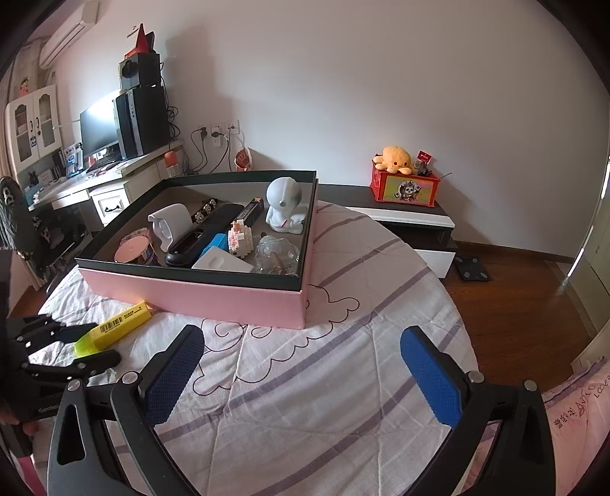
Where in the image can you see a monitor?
(99, 127)

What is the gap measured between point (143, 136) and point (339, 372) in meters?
1.28

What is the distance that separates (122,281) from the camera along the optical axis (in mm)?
189

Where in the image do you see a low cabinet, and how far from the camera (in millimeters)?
(412, 224), 968 millimeters

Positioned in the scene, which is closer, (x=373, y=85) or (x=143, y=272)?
(x=143, y=272)

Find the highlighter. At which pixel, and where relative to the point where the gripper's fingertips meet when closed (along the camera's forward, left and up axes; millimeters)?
(114, 328), offset (41, 182, -29)

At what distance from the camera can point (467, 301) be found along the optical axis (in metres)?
1.07

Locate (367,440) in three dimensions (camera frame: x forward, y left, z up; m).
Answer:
(0.117, -0.044, -0.117)

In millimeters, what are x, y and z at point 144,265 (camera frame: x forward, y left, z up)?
(176, 139, -4)

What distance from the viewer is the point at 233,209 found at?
337mm

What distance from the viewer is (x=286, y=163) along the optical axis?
1.23 meters

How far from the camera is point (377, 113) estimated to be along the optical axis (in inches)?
39.44

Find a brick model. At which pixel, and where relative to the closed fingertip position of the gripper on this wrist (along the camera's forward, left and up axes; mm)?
(240, 242), offset (119, 65, 57)

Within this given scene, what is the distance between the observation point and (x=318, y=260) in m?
0.26

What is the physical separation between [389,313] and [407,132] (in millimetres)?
1223

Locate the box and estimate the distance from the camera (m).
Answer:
[198,292], 0.180 m

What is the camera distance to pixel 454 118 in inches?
36.27

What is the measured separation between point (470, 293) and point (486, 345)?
14.33 inches

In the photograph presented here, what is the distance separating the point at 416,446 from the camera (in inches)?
4.20

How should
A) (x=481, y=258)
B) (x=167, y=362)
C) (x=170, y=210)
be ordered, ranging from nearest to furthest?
(x=167, y=362)
(x=170, y=210)
(x=481, y=258)

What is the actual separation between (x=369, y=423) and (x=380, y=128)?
1.28 metres

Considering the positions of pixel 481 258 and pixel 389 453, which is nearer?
pixel 389 453
